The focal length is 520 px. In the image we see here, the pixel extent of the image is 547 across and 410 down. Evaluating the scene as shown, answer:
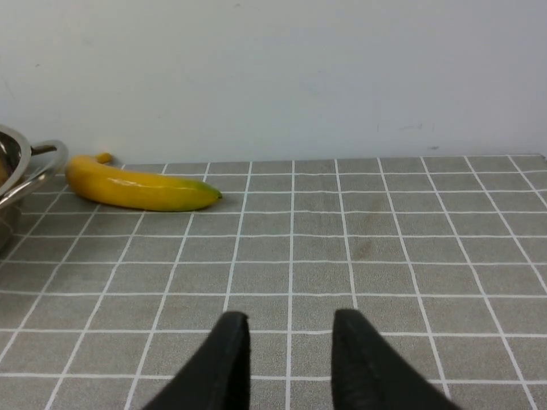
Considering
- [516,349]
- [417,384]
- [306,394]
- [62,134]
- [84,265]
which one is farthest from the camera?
[62,134]

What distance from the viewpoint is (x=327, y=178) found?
1.663 feet

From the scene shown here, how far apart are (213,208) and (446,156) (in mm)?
250

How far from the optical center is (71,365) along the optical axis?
0.311m

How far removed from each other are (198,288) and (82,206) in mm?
172

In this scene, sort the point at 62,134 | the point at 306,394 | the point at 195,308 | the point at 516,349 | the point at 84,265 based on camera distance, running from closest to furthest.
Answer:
the point at 306,394 → the point at 516,349 → the point at 195,308 → the point at 84,265 → the point at 62,134

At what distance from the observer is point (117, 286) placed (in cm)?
37.4

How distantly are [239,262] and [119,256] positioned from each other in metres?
0.096

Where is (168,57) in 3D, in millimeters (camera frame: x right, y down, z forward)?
(-101, -142, 497)

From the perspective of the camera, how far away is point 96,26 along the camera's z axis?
48.0cm

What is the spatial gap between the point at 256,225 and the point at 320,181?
3.82 inches

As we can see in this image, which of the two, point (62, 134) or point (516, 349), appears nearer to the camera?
point (516, 349)

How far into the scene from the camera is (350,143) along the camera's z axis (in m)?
0.551

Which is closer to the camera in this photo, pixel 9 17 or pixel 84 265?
pixel 84 265

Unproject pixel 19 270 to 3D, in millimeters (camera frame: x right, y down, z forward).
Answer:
(-196, 51, 394)

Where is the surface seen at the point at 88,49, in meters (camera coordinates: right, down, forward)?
(-0.177, -0.149, 0.492)

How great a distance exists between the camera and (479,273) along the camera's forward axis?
1.226 ft

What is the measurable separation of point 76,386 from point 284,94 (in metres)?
0.334

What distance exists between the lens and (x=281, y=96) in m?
0.520

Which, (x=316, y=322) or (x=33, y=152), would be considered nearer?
(x=316, y=322)

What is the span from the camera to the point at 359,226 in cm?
43.1

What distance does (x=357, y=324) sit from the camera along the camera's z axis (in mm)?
97

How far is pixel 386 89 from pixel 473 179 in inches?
4.77
